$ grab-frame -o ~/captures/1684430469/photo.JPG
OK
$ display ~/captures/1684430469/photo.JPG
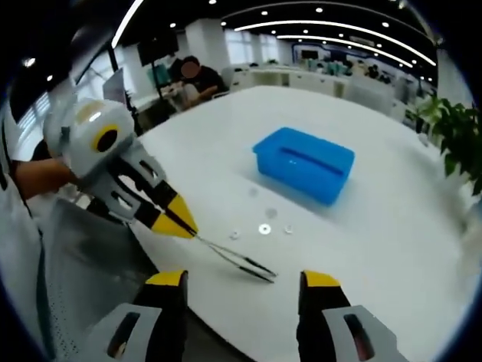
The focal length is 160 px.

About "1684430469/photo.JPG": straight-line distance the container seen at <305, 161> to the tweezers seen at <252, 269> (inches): 9.6
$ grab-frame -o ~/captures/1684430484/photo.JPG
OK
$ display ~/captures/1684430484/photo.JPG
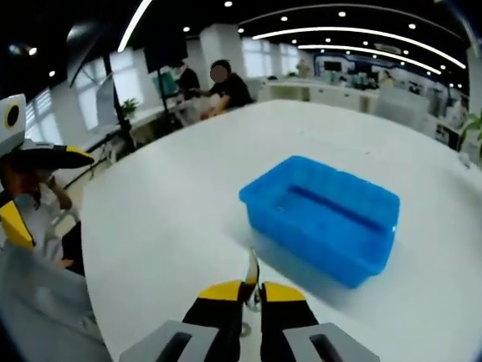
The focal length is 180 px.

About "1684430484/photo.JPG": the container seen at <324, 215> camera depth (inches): 8.6
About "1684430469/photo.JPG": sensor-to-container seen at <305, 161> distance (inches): 12.9
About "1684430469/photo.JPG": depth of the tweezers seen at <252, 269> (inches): 7.2
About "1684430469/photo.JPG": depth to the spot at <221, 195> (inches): 11.3
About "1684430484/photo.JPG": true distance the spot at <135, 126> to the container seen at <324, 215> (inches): 79.5
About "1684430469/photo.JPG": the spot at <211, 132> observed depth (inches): 19.7
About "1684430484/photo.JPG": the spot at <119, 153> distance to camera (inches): 65.0
